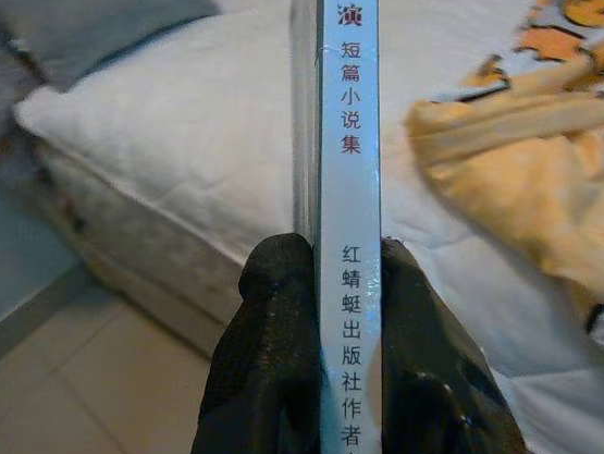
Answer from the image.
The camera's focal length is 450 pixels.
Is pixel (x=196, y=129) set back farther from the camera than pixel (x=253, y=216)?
yes
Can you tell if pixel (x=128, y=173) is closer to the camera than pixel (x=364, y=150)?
no
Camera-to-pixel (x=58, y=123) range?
about 78.1 cm
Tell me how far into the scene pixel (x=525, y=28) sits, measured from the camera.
about 56.7 cm
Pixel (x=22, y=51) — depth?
about 83.1 cm
